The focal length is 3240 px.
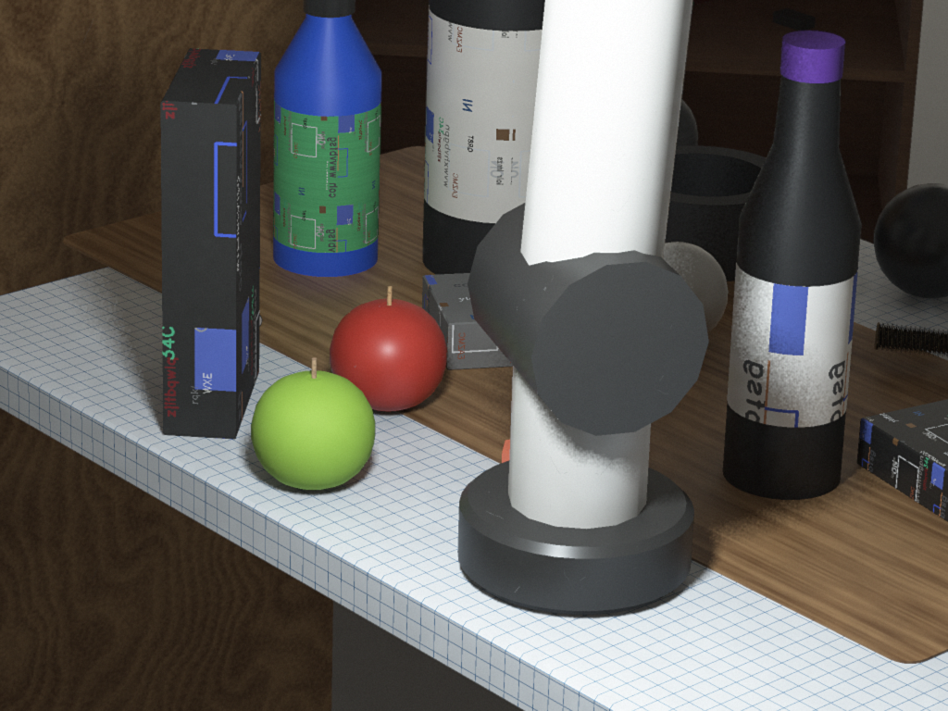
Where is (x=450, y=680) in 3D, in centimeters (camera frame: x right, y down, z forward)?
(-2.4, 32.5, 323.3)

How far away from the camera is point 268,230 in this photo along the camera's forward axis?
195.0 centimetres

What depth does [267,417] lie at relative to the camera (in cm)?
159.6

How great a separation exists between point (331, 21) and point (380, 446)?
0.294m

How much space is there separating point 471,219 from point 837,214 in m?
0.339

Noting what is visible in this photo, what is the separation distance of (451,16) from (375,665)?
152.3 centimetres

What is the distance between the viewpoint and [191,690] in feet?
7.999

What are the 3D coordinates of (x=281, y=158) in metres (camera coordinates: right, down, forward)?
(-0.111, -0.113, 1.868)

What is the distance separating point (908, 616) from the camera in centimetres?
151.0

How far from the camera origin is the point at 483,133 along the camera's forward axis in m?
1.839

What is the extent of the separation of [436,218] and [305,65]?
0.390 feet

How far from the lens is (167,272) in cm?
163.9

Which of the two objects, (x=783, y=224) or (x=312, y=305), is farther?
(x=312, y=305)

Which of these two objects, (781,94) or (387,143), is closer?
(781,94)

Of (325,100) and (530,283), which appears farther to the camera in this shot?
(325,100)

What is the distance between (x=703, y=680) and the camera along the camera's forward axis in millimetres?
1449

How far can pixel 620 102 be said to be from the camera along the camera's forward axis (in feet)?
4.681
